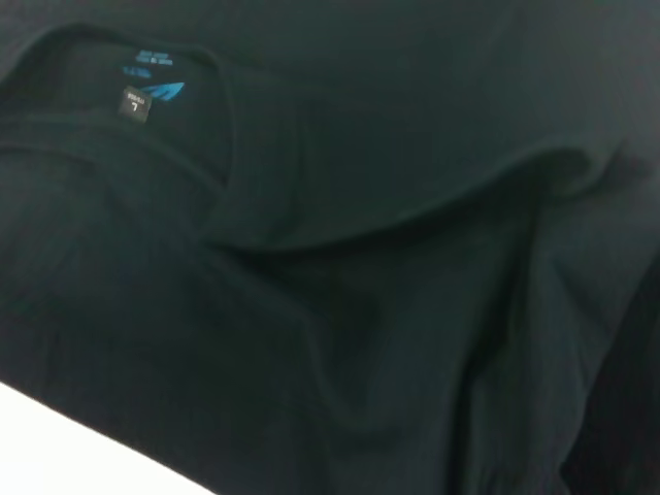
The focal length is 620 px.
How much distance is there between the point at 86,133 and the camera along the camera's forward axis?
32.8 centimetres

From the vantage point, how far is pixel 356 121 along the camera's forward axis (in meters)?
0.294

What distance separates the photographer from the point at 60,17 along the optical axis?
1.248 ft

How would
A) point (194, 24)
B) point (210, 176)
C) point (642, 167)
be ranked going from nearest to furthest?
point (642, 167), point (210, 176), point (194, 24)

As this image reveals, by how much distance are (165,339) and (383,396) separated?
9.6 cm

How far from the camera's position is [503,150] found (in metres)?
0.267

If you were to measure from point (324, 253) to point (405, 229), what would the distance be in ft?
0.118

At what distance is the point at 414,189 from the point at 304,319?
0.239 ft

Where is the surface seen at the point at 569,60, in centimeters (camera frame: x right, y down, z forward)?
(10.4, -8.4, 28.2)

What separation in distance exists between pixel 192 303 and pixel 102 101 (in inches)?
5.52

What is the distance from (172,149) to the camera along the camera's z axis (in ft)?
1.017

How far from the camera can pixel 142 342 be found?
26.5cm

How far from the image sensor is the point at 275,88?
0.314 meters

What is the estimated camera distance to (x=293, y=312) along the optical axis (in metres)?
0.257

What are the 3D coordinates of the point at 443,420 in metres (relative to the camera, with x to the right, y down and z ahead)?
(0.038, 0.061, 0.224)

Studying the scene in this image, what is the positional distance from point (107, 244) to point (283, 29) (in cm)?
14.5

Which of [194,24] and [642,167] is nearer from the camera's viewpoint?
[642,167]

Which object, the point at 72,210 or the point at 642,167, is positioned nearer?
the point at 642,167

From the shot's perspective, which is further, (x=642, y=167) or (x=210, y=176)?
(x=210, y=176)

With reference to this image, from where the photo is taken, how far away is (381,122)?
291 millimetres

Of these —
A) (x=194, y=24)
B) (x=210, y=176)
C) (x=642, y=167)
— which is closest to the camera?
(x=642, y=167)

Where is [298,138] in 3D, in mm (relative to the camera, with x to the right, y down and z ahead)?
(-18, -53, 297)
